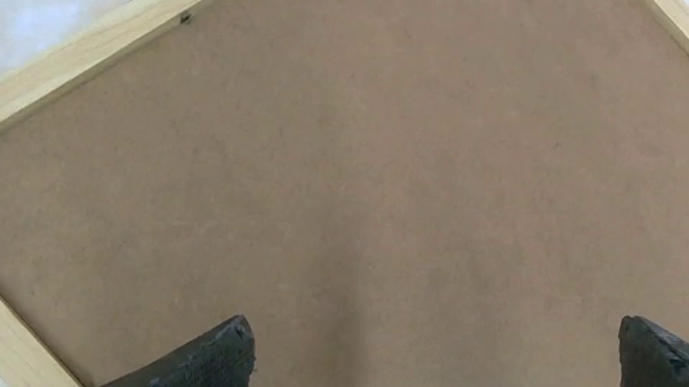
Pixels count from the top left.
In this image, how far are the gripper's fingertips from the brown board at (419,162)? No need to be exact. Write numbers in words.
Fourteen centimetres.
